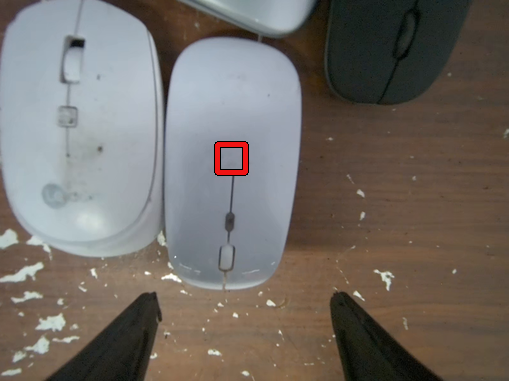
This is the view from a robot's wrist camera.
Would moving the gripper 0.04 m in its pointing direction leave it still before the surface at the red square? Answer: no
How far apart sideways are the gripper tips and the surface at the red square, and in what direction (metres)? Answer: 0.004 m left
